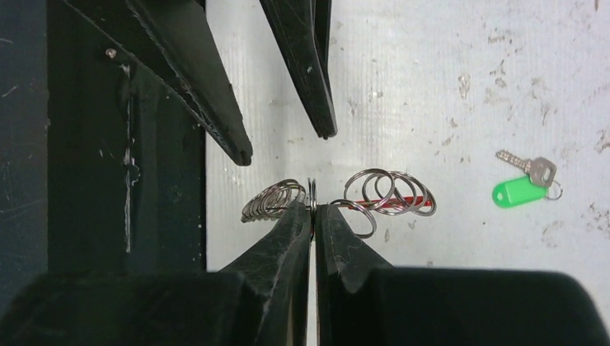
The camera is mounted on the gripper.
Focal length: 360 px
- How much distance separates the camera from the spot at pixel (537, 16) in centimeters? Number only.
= 30.2
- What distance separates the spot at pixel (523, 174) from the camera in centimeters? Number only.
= 30.4
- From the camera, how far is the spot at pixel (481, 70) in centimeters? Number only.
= 30.4
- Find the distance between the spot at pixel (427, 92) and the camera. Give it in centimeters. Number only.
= 30.6
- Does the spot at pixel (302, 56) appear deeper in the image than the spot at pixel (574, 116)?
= No
